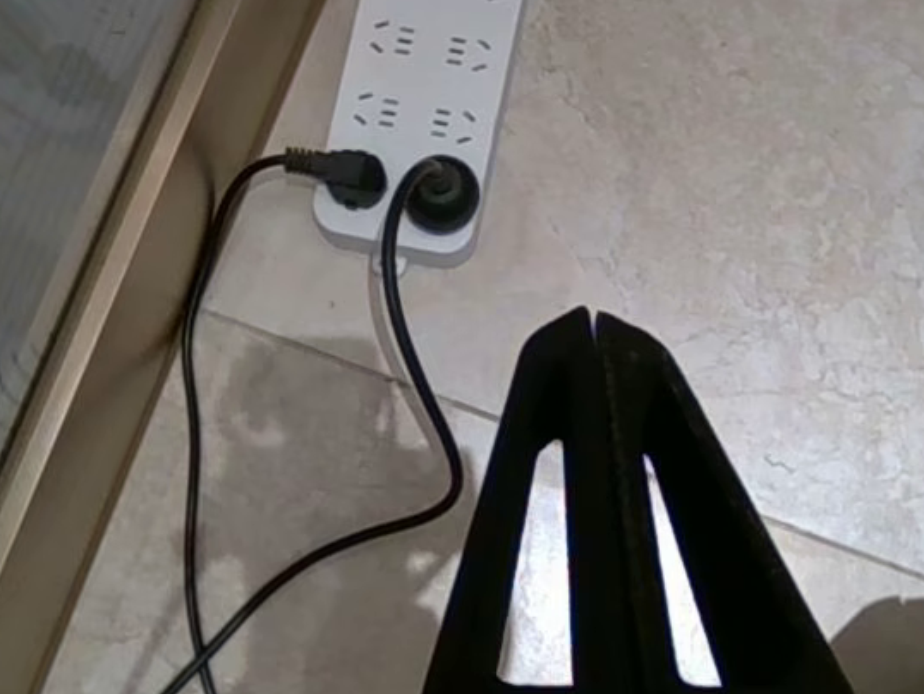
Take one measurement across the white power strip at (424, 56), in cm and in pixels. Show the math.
True span ≈ 8.7 cm
Endpoints: (351, 40), (507, 75)
Span in the image = √((507 − 351)² + (75 − 40)²) = 160 px
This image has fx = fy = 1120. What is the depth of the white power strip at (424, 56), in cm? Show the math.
Depth = focal length × true span / span in the image = 1120 × 8.7 / 160 = 60.9 cm
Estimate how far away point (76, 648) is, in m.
0.591
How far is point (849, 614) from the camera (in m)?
0.604
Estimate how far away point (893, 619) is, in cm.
60.4
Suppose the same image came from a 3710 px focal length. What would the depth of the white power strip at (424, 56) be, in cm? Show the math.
Depth = focal length × true span / span in the image = 3710 × 8.7 / 160 = 201.7 cm
